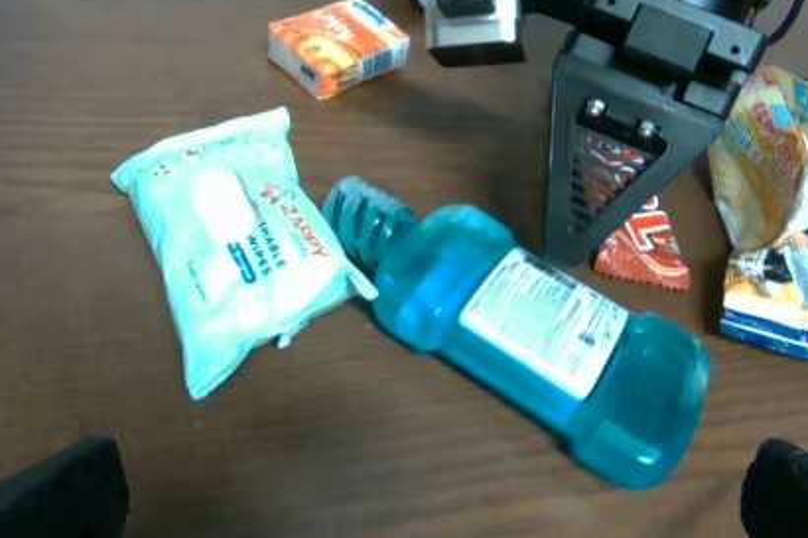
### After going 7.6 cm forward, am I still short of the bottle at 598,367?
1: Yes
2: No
1

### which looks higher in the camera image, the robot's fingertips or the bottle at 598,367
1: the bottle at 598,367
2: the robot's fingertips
1

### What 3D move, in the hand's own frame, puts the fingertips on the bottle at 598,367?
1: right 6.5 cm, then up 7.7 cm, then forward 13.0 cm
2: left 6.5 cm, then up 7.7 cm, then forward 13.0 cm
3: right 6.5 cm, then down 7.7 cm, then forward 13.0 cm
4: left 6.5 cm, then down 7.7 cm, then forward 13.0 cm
3

